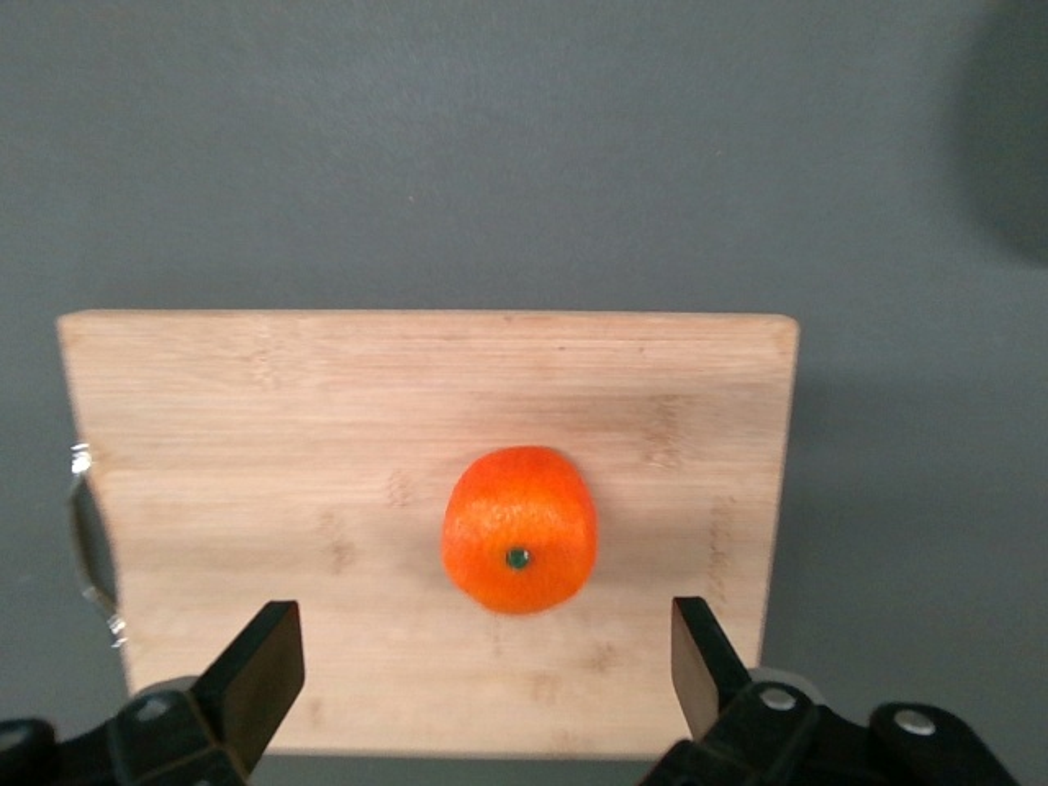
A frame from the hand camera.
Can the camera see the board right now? Yes.
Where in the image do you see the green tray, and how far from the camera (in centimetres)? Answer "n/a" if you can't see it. n/a
